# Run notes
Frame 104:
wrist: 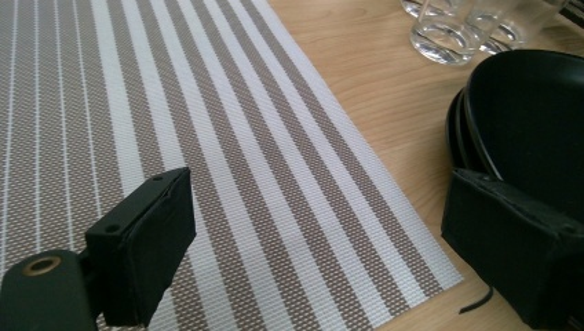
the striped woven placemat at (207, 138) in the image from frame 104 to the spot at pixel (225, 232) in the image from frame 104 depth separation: 3 cm
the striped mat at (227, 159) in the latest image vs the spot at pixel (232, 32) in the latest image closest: the striped mat at (227, 159) in the latest image
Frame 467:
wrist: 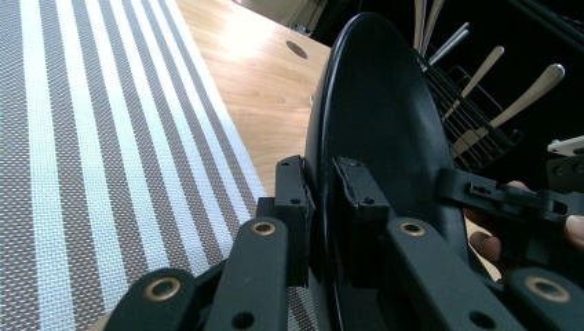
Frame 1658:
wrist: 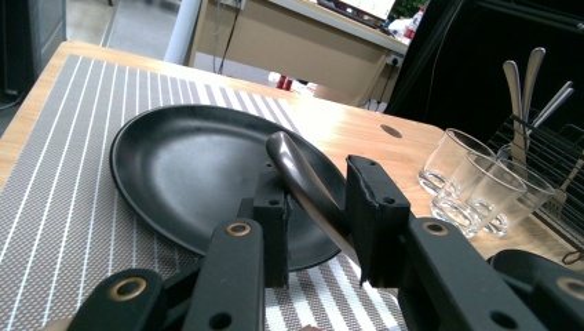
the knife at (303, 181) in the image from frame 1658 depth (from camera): 9 cm
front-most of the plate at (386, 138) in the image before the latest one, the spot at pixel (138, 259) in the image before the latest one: the spot at pixel (138, 259) in the image before the latest one
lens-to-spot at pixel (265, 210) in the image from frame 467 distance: 9 cm
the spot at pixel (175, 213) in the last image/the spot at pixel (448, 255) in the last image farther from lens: the spot at pixel (175, 213) in the last image
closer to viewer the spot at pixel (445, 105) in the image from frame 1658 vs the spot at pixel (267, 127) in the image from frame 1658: the spot at pixel (267, 127) in the image from frame 1658
